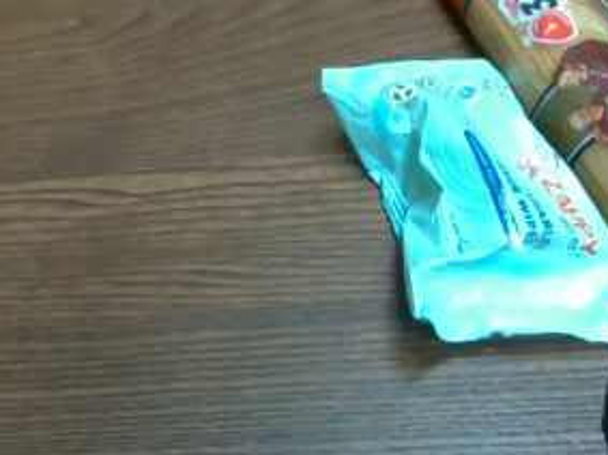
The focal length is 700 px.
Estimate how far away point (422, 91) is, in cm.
28.1
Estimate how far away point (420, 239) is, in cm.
24.6
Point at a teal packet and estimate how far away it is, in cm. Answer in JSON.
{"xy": [516, 265], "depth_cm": 23.5}
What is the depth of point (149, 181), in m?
0.307
